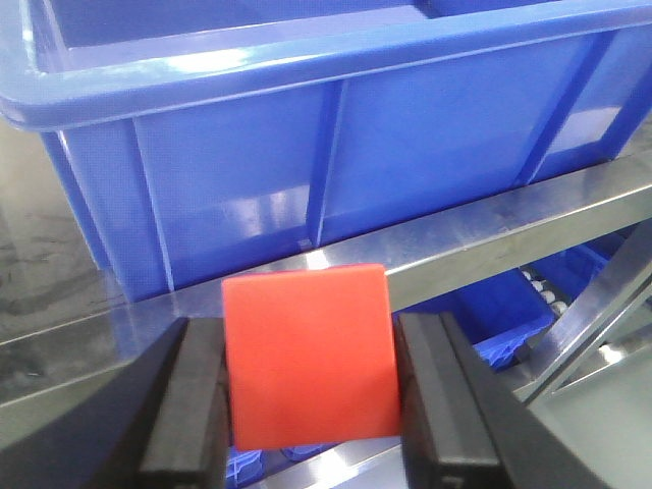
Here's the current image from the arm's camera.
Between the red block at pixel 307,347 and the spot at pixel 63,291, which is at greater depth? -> The spot at pixel 63,291 is the farther one.
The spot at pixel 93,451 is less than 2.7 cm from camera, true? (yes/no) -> no
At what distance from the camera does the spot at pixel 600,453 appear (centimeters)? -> The depth is 111.8 cm.
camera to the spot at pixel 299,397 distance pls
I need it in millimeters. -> 104 mm or so.
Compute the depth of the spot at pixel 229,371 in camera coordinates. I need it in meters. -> 0.101 m.
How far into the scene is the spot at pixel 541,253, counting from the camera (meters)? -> About 0.421 m from the camera.
